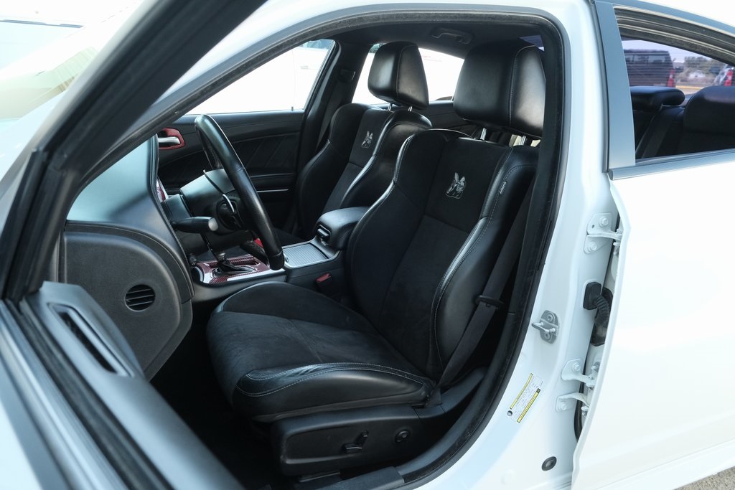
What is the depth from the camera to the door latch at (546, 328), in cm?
107.9
